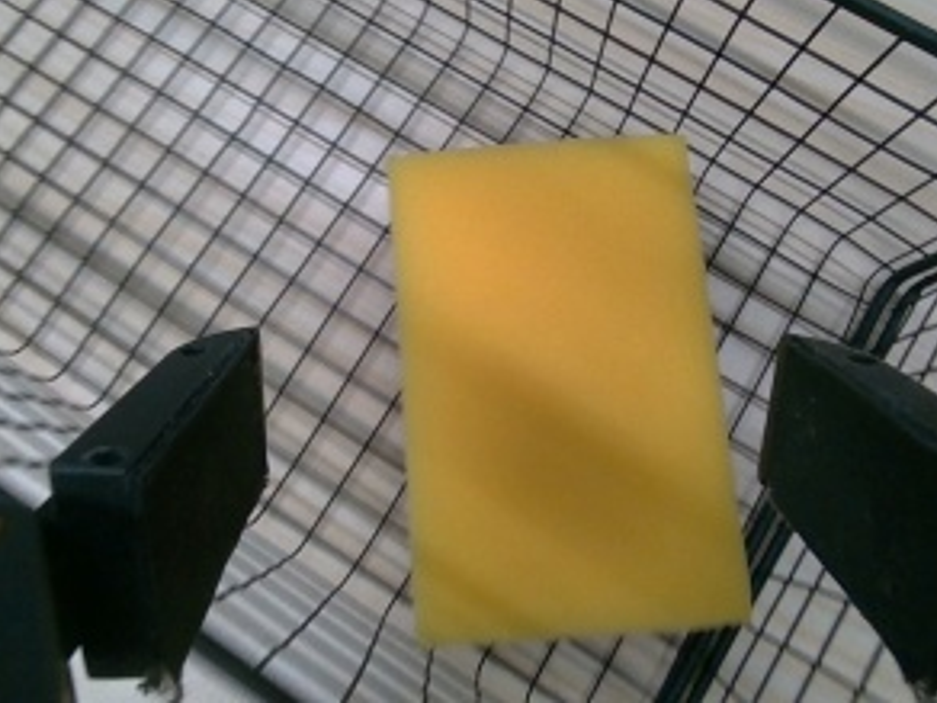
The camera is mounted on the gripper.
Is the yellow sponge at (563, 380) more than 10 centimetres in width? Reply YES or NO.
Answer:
NO
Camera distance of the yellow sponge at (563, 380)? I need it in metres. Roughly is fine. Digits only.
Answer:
0.15
